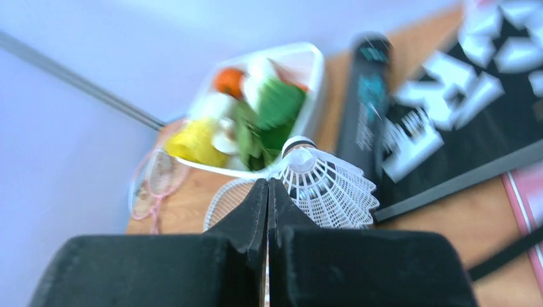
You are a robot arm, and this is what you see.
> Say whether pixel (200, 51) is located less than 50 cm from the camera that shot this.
no
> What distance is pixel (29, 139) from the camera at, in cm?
Depth: 70.9 cm.
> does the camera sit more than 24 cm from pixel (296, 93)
yes
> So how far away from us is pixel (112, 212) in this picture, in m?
Maybe 0.836 m.
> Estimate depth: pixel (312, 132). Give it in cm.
Close to 47.8 cm.
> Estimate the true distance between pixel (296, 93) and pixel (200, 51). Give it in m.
0.324 m
